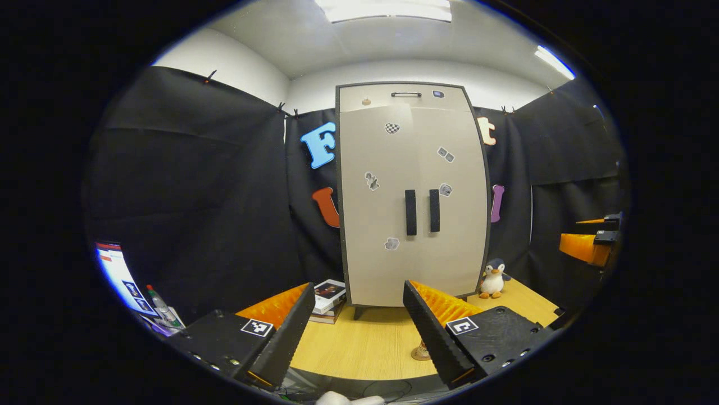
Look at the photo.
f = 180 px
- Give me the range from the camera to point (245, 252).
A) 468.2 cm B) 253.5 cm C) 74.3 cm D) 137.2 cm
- C)
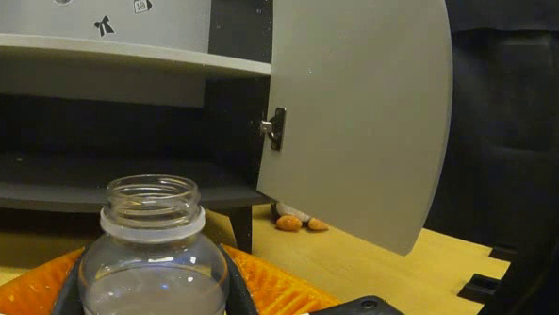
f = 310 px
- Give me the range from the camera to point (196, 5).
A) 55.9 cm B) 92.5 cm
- A)
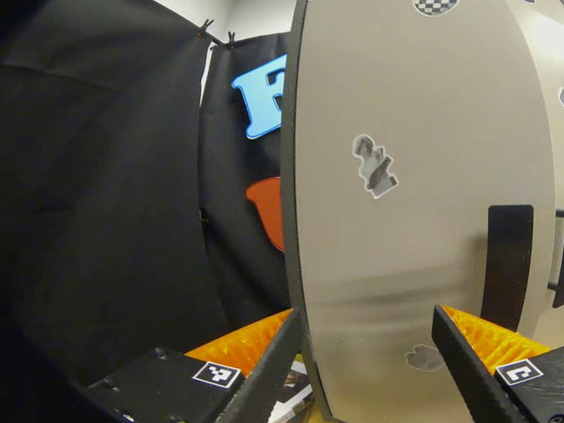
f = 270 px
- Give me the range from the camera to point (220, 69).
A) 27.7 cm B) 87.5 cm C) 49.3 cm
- B)
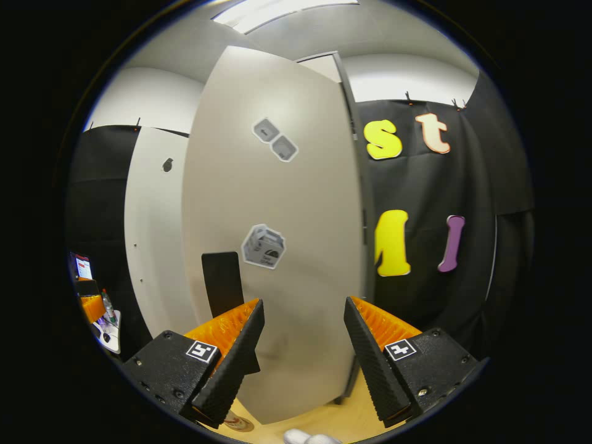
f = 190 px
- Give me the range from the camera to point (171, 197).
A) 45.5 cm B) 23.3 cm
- A)
